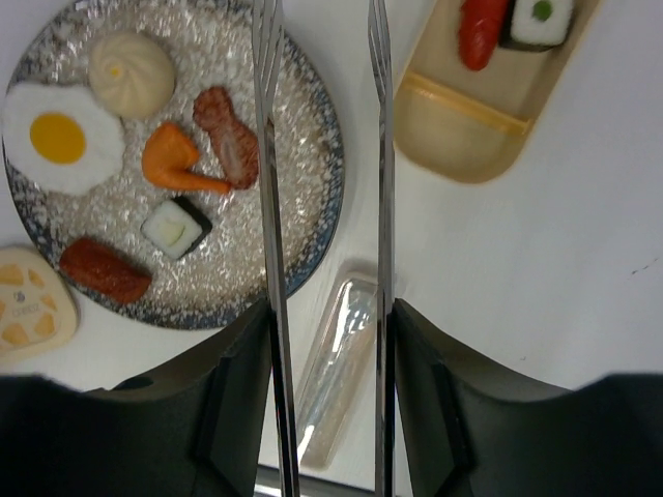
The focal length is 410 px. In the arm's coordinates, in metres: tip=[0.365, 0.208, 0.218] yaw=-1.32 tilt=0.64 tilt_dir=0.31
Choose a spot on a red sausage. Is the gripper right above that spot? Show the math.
Red sausage: at (482, 16)
Spot straight below the gripper: (345, 222)
Offset right in the image: about 0.094 m
Offset up in the image: about 0.146 m
Image right, in the arm's axes = (cos(yaw), sin(yaw)) = (cos(-1.32), sin(-1.32)) = (0.248, -0.969)
Image up, in the arm's axes = (-sin(yaw), cos(yaw)) = (0.969, 0.248)
Move = offset right * image right + offset up * image up = 0.094 * (0.248, -0.969) + 0.146 * (0.969, 0.248) = (0.165, -0.055) m
New position = tip + move = (0.365, 0.208) + (0.165, -0.055) = (0.530, 0.153) m
Length of the move = sqrt(0.165^2 + (-0.055)^2) = 0.174 m
Lined up (within 0.02 m)? 0.174 >= 0.02, so no
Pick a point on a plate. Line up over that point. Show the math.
Plate: at (199, 292)
Spot straight below the gripper: (345, 222)
Offset right in the image: about -0.130 m
Offset up in the image: about -0.062 m
Image right, in the arm's axes = (cos(yaw), sin(yaw)) = (cos(-1.32), sin(-1.32)) = (0.248, -0.969)
Image up, in the arm's axes = (-sin(yaw), cos(yaw)) = (0.969, 0.248)
Move = offset right * image right + offset up * image up = -0.130 * (0.248, -0.969) + (-0.062) * (0.969, 0.248) = (-0.092, 0.111) m
New position = tip + move = (0.365, 0.208) + (-0.092, 0.111) = (0.273, 0.319) m
Length of the move = sqrt((-0.092)^2 + 0.111^2) = 0.144 m
Lined up already (within 0.02 m)? 0.144 >= 0.02, so no
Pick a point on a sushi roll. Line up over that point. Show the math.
Sushi roll: at (176, 227)
Spot straight below the gripper: (345, 222)
Offset right in the image: about -0.133 m
Offset up in the image: about 0.002 m
Image right, in the arm's axes = (cos(yaw), sin(yaw)) = (cos(-1.32), sin(-1.32)) = (0.248, -0.969)
Image up, in the arm's axes = (-sin(yaw), cos(yaw)) = (0.969, 0.248)
Move = offset right * image right + offset up * image up = -0.133 * (0.248, -0.969) + 0.002 * (0.969, 0.248) = (-0.031, 0.129) m
New position = tip + move = (0.365, 0.208) + (-0.031, 0.129) = (0.334, 0.337) m
Length of the move = sqrt((-0.031)^2 + 0.129^2) = 0.133 m
Lined up already (within 0.02 m)? 0.133 >= 0.02, so no
